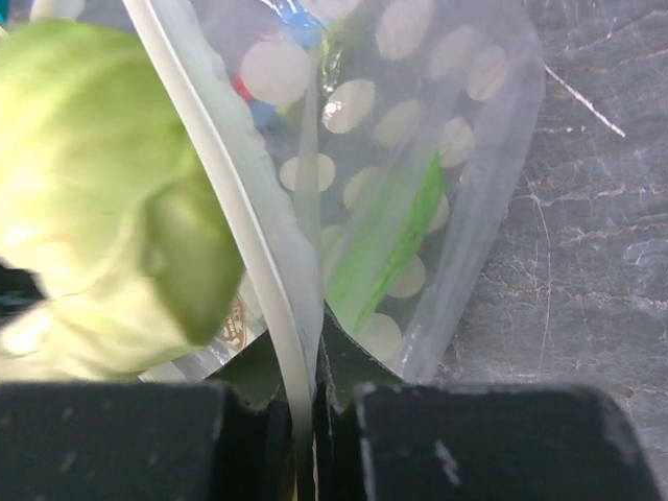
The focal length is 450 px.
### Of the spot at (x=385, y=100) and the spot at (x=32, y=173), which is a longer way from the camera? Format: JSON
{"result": "spot at (x=385, y=100)"}

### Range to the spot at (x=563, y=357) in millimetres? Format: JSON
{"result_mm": 252}

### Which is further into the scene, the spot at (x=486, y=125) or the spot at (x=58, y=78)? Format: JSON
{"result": "spot at (x=486, y=125)"}

